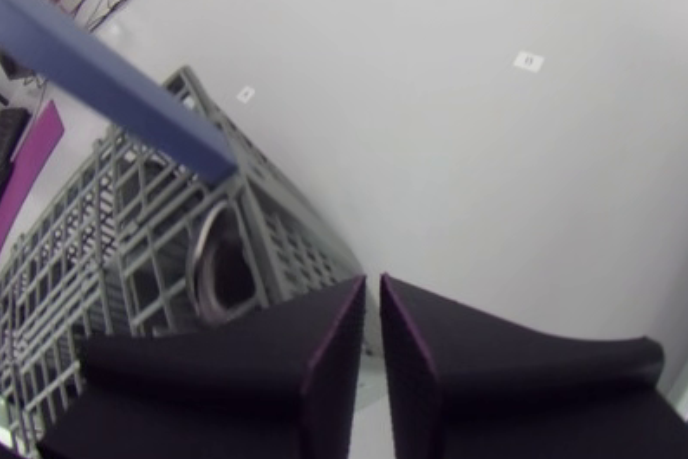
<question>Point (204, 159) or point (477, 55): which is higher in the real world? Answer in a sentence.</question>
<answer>It's point (204, 159).</answer>
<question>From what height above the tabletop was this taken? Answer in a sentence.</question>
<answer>The camera is at 199 mm.</answer>
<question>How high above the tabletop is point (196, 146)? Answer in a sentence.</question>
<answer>Its height is 131 mm.</answer>
